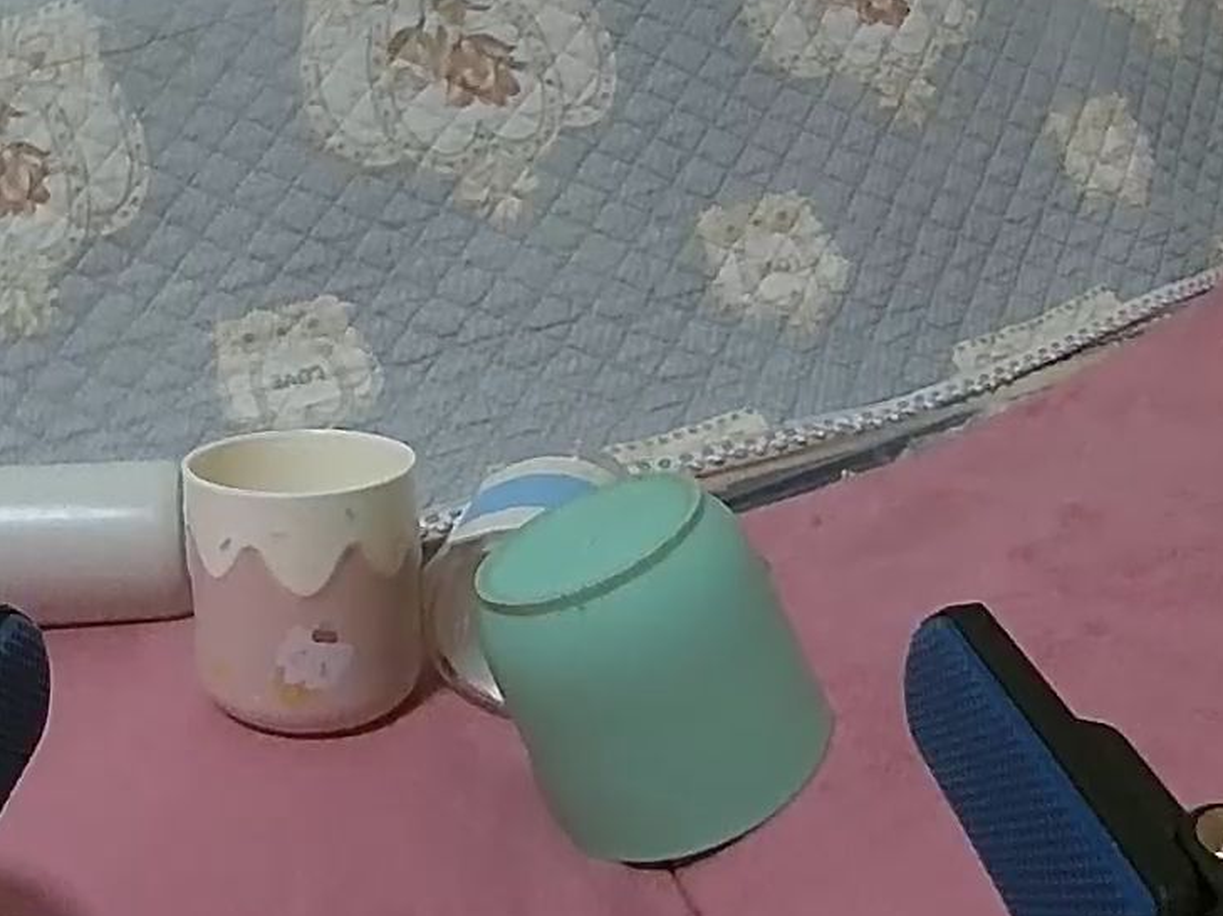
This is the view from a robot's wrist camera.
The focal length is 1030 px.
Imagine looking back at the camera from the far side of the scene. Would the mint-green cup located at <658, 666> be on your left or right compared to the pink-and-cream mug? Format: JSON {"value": "left"}
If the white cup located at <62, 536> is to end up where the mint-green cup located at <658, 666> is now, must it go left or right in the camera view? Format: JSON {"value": "right"}
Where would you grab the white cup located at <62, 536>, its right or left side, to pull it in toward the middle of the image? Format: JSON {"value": "right"}
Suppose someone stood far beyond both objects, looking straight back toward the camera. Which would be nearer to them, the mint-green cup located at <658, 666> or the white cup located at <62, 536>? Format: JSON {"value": "the white cup"}
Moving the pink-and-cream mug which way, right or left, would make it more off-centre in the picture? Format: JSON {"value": "left"}
